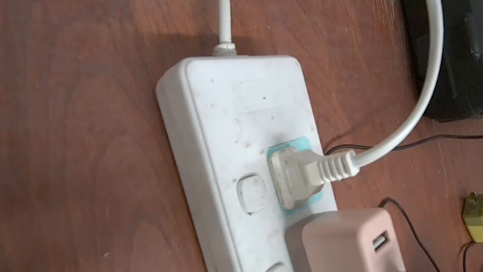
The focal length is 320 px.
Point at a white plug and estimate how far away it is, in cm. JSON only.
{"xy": [303, 169], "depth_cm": 15.5}
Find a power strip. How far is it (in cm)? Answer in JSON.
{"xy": [235, 105], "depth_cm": 14.8}
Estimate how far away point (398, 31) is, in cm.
33.9
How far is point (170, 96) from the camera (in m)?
0.140
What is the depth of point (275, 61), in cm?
16.9
